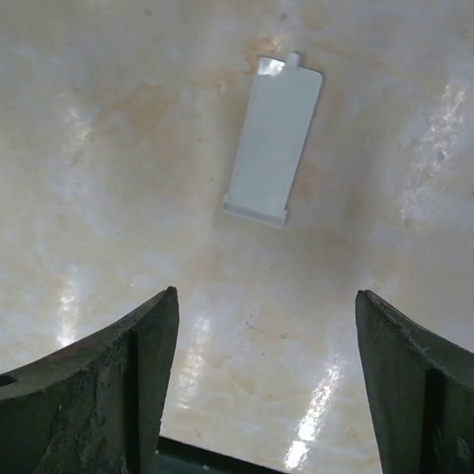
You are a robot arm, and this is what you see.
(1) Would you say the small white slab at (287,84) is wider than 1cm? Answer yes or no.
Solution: Yes
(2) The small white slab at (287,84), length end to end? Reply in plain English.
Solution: In real life, the small white slab at (287,84) is about 6.6cm long.
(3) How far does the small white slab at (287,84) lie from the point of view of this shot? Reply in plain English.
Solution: The distance from the camera to the small white slab at (287,84) is 15.6cm.
